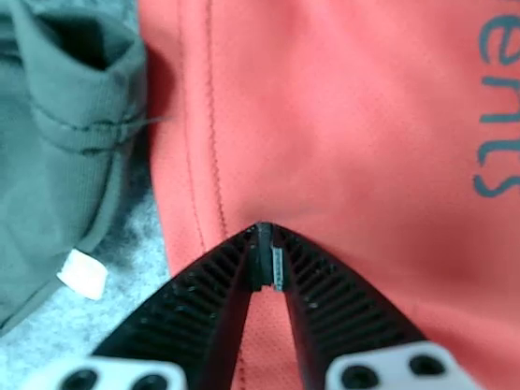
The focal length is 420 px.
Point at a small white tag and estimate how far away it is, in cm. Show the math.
Pixel: (84, 273)
Opposite edges: (63, 264), (104, 284)
Span in pixels = √((104 − 63)² + (284 − 264)²) = 46 px
Physical span ≈ 1.3 cm
Depth = focal length × physical span ÷ span in pixels = 420 × 1.3 ÷ 46 = 11.9 cm
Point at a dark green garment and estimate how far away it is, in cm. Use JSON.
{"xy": [73, 65], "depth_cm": 7.6}
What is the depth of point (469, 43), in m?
0.105
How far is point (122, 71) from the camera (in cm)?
8.1
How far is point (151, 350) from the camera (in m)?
0.080
